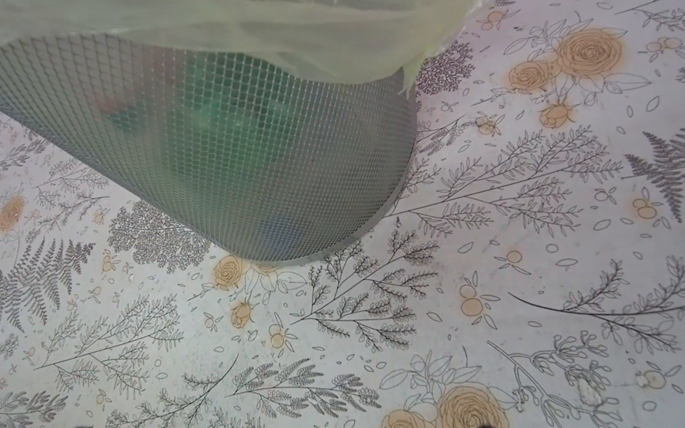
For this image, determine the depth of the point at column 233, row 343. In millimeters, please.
295 millimeters.
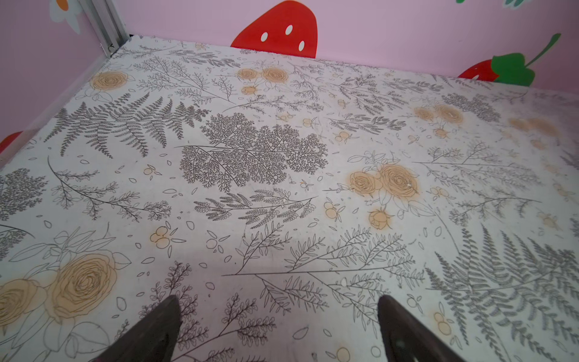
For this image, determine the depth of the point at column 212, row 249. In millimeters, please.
159 millimeters.
